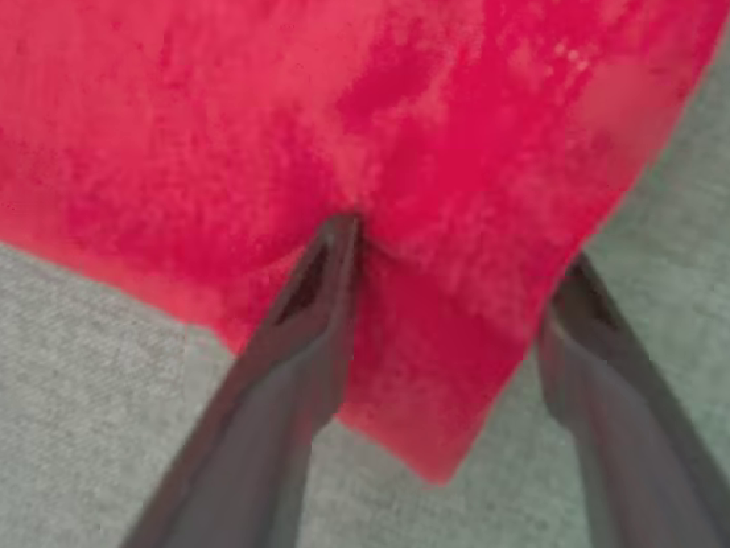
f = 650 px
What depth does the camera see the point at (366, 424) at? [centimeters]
10.5 cm
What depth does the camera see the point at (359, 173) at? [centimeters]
9.7 cm
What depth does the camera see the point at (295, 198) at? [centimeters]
10.1 cm
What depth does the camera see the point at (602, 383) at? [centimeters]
7.5 cm
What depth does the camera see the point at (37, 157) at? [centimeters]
10.7 cm
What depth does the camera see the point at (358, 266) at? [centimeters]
9.8 cm
